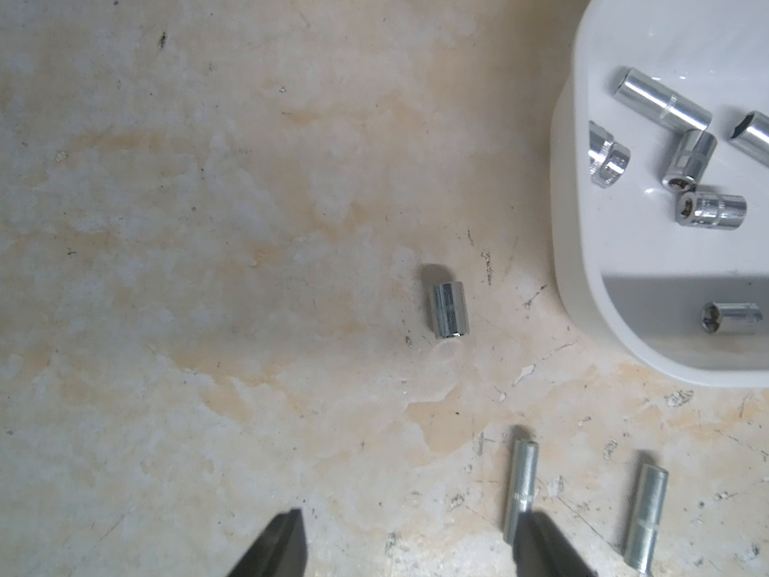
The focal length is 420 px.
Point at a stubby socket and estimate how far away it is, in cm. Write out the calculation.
Position in the image: (448, 310)
Edge pixels: (444, 281), (450, 337)
Apparent span = sqrt((450 - 444)^2 + (337 - 281)^2) = 56 px
Real span ≈ 2.6 cm
Distance = focal length * real span / apparent span = 420 * 2.6 / 56 = 19.5 cm
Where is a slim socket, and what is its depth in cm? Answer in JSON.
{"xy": [521, 477], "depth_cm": 20.4}
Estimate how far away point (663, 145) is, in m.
0.23
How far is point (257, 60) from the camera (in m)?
0.23
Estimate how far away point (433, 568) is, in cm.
20.8
